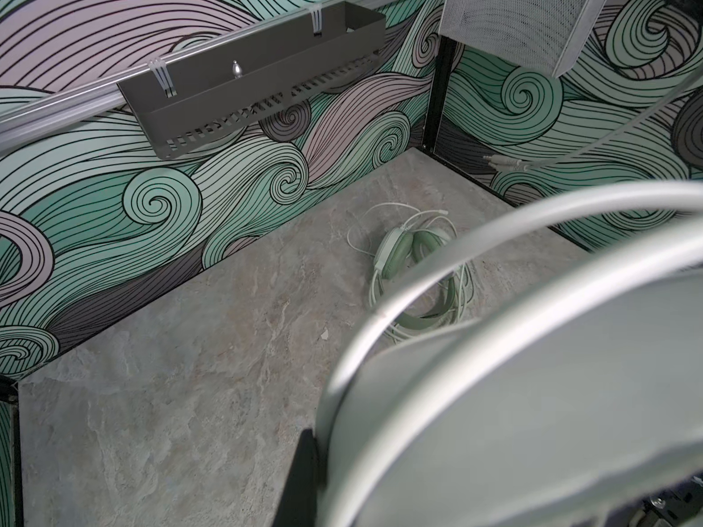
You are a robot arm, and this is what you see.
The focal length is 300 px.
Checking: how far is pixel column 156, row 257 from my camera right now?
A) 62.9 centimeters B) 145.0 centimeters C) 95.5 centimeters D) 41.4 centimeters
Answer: A
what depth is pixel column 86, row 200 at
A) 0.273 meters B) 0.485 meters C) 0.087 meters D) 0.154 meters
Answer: B
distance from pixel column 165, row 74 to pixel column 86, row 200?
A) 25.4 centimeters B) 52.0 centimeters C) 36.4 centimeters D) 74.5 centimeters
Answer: A
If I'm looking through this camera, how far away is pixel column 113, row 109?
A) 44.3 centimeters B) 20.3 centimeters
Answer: A
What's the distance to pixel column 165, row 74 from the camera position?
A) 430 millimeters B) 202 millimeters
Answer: A
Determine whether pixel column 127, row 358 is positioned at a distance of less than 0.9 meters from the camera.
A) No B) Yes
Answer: B
